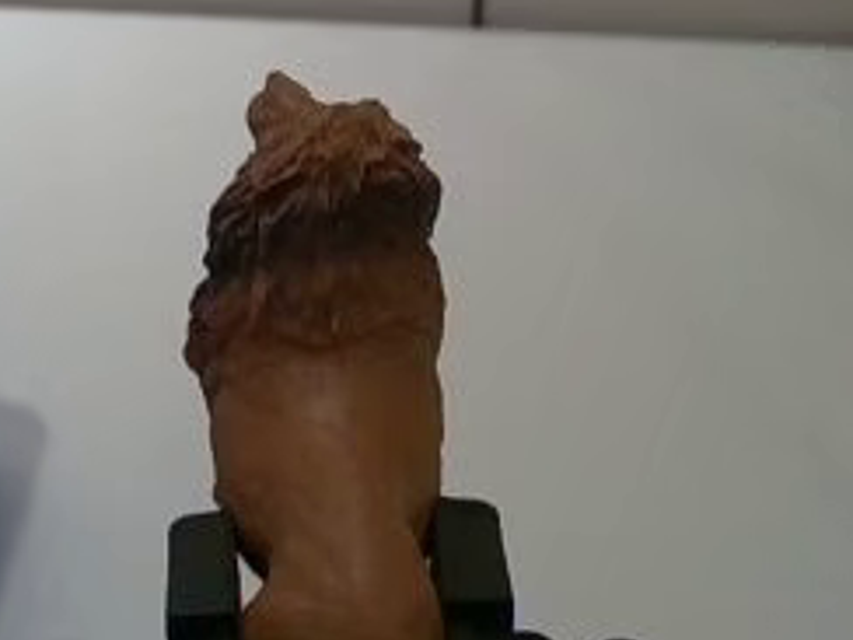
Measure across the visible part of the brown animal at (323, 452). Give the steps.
Physical size ≈ 2.8 cm
Endpoints: (210, 451), (441, 454)
Size in the image = √((441 - 210)² + (454 - 451)²) = 231 px
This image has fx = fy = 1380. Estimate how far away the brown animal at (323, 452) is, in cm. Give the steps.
Depth = focal length · physical size / size in the image = 1380 · 2.8 / 231 = 16.7 cm
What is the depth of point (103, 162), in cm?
46.8
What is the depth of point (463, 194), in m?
0.449
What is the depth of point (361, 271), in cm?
17.0
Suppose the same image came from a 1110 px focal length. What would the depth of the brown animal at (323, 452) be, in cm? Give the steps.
Depth = focal length · physical size / size in the image = 1110 · 2.8 / 231 = 13.5 cm
